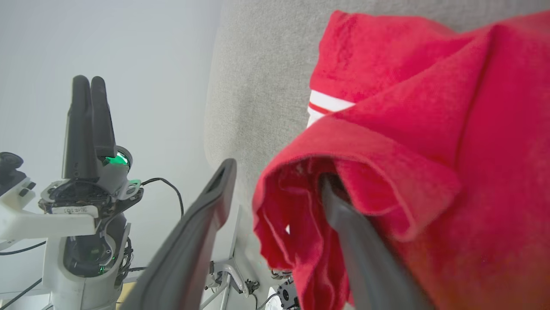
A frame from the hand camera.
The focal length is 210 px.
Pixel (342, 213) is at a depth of 0.077 m.
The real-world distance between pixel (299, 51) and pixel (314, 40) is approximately 0.020 m.
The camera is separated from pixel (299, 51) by 0.189 m.
